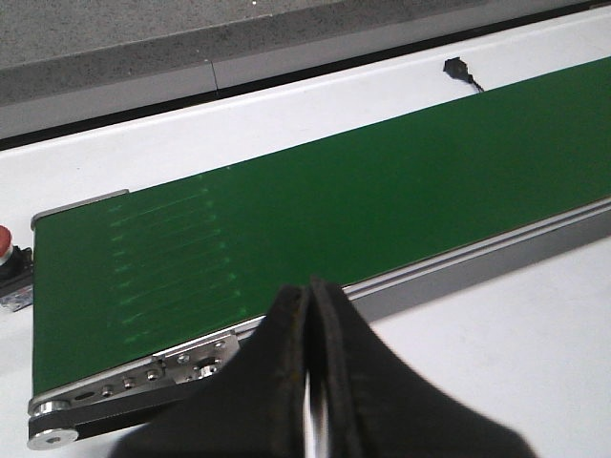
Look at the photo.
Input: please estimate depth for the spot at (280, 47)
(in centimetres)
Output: 55.5
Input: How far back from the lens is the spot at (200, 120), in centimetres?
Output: 55.1
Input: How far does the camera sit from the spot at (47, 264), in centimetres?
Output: 35.2
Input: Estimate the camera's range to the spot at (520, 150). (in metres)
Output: 0.404
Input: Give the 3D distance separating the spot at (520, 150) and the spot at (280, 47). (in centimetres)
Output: 29.8
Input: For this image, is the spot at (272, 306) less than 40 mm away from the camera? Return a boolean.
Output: false
